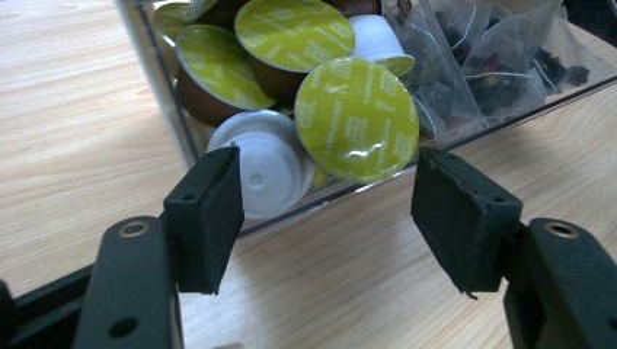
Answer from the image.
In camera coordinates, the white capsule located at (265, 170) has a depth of five inches.
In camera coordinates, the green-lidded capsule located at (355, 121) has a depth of five inches.
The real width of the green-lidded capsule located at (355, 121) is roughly two inches.
